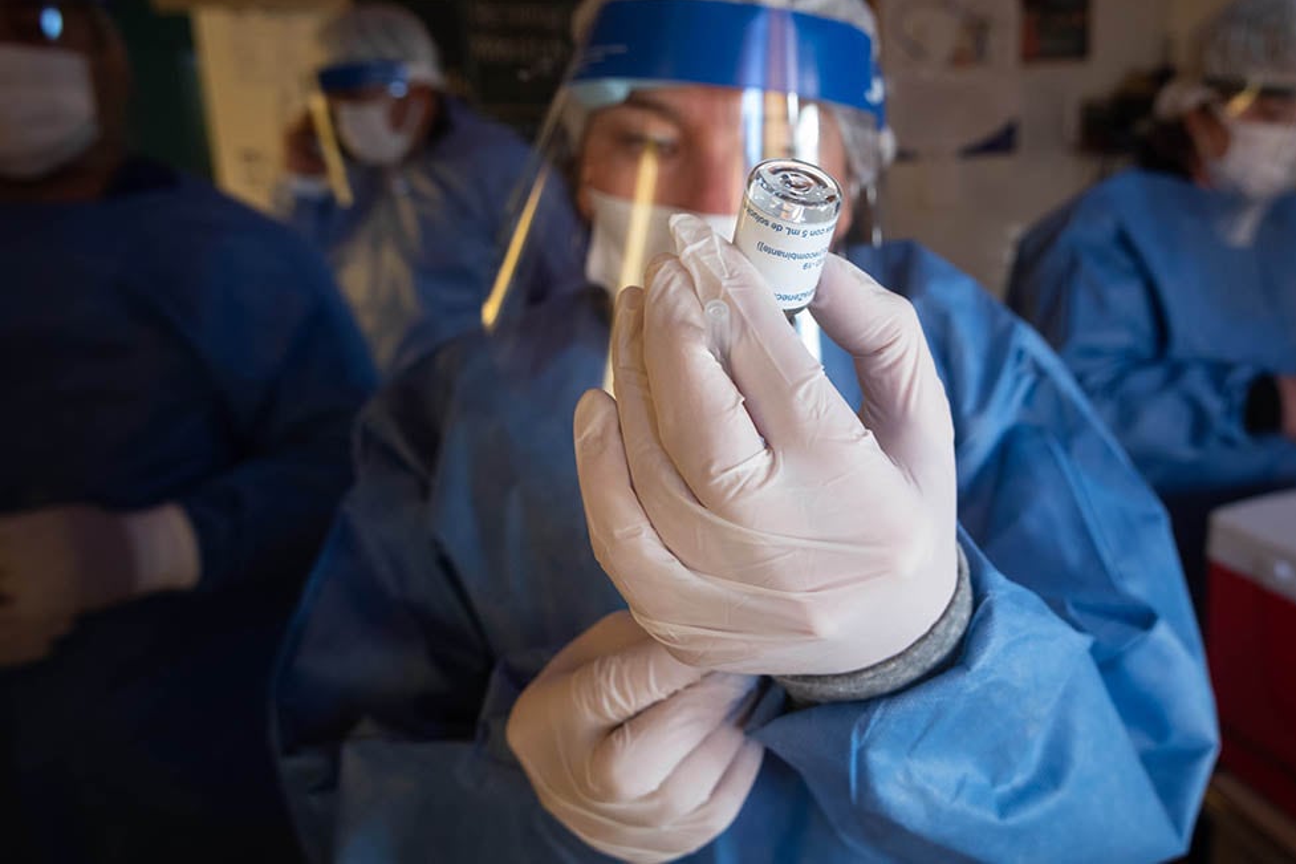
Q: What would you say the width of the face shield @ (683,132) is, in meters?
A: About 0.24 m
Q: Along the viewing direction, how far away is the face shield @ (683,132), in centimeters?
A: About 50 cm
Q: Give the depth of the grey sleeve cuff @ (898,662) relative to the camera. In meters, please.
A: About 0.41 m
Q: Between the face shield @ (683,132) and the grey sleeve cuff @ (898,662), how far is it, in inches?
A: About 11 in
